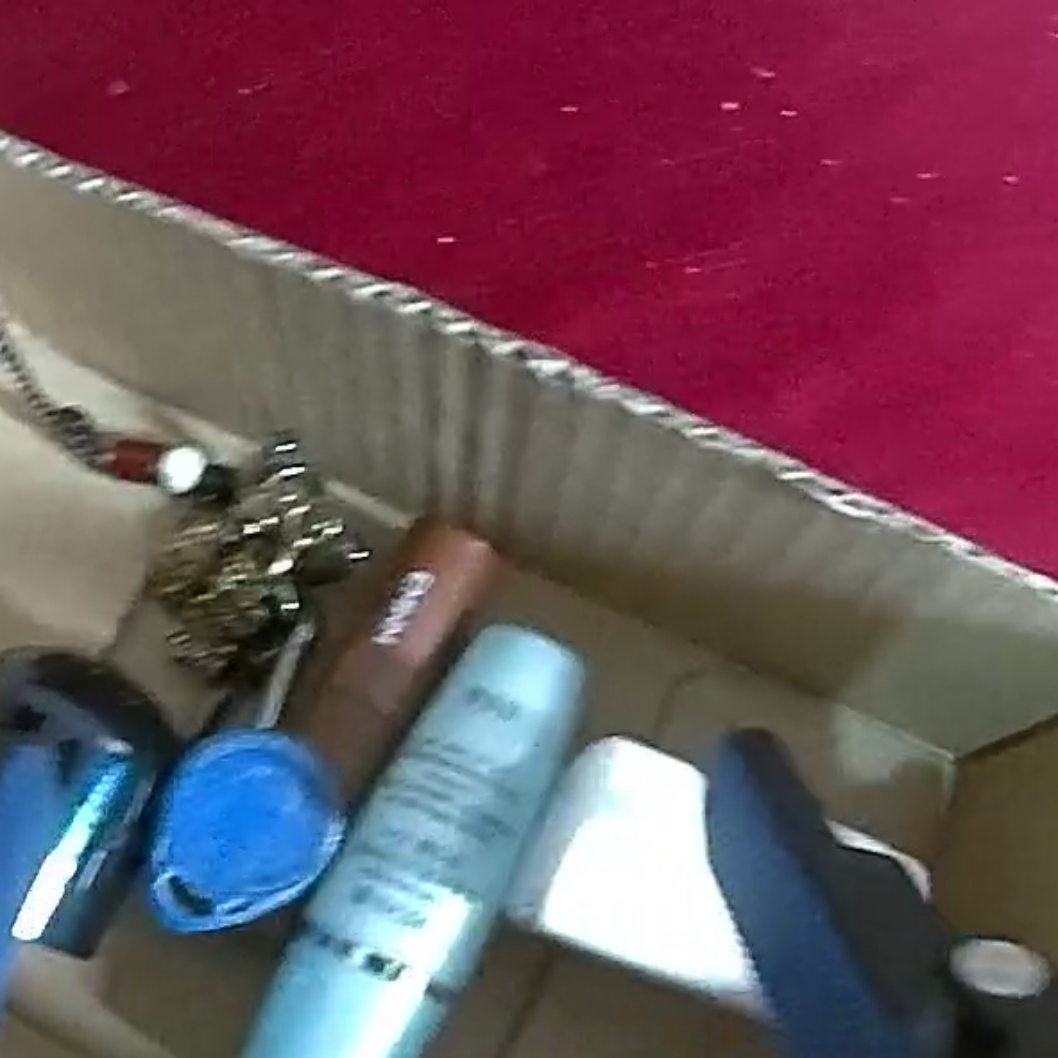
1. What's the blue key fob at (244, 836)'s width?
Approximately 0.027 meters.
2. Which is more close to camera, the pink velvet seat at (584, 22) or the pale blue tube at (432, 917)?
The pale blue tube.
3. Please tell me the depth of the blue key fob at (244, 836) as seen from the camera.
Approximately 0.150 meters.
